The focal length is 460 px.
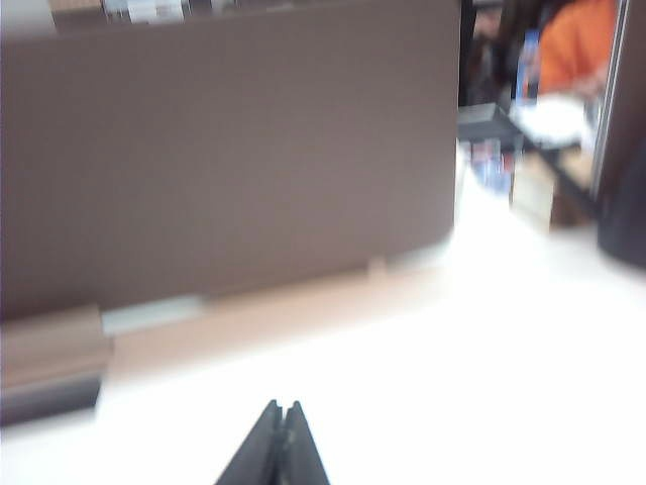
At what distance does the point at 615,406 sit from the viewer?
385 millimetres

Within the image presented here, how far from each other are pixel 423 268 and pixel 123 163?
15.28 inches

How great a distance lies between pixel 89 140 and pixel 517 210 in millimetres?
606

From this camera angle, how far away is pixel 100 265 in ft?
1.649

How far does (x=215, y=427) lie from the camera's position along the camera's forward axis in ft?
1.358

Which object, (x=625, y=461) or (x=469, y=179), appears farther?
(x=469, y=179)

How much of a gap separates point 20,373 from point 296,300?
311mm

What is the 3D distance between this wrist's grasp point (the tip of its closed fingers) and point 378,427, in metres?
0.324

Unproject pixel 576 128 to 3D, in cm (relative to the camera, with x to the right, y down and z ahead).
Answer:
(48.1, -21.7, 89.5)

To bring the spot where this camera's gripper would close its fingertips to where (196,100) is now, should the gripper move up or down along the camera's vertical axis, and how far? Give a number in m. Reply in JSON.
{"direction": "up", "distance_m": 0.173}

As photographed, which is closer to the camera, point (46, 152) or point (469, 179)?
point (46, 152)

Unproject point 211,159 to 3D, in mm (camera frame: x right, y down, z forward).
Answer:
(-122, -85, 477)

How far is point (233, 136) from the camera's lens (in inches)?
18.57

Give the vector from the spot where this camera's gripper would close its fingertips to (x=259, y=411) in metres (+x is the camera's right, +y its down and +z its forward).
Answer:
(-0.055, 0.120, 0.330)

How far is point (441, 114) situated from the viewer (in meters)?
0.521

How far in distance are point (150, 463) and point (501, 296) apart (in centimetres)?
40.6

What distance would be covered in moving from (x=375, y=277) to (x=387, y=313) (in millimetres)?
84

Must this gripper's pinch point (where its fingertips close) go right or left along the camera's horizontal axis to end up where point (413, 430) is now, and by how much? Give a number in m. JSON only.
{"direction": "right", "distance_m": 0.080}

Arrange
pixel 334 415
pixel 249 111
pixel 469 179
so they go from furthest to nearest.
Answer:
pixel 469 179, pixel 249 111, pixel 334 415

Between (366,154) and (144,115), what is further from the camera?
(366,154)

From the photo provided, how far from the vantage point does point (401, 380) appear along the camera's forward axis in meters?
0.441

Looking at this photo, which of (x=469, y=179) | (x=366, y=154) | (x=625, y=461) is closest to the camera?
(x=625, y=461)

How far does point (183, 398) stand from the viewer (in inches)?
17.78

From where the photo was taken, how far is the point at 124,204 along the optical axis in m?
0.478

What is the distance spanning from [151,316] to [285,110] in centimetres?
30.3

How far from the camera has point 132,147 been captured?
0.453m

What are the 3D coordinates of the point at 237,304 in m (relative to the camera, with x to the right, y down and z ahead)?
(-0.118, 0.082, 0.594)
